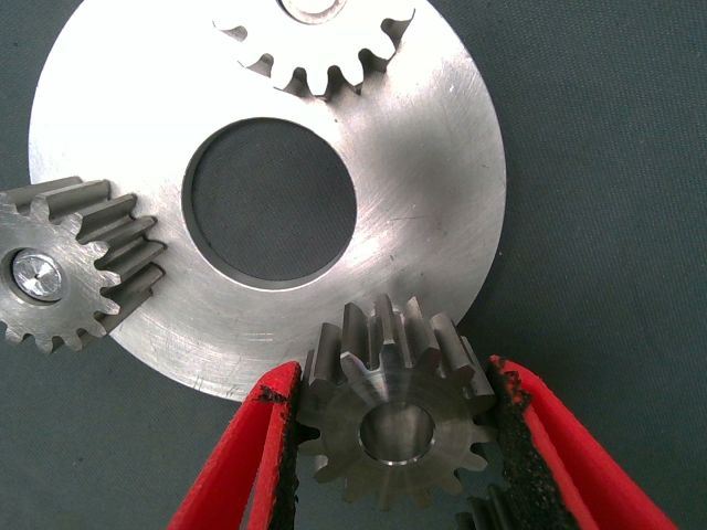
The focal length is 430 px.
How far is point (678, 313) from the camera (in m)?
0.143
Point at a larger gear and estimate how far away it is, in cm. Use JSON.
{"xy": [396, 385], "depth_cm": 8.1}
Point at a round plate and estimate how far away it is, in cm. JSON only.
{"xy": [144, 80], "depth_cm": 11.1}
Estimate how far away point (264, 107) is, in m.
0.115
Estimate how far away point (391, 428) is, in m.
0.087
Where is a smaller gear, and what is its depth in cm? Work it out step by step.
Location: (77, 267)
Edges: (82, 182), (82, 347)
Size in pixels = 347 - 182 = 165 px
Actual size ≈ 4.1 cm
Distance from the camera = focal length * actual size / size in pixels = 430 * 4.1 / 165 = 10.7 cm
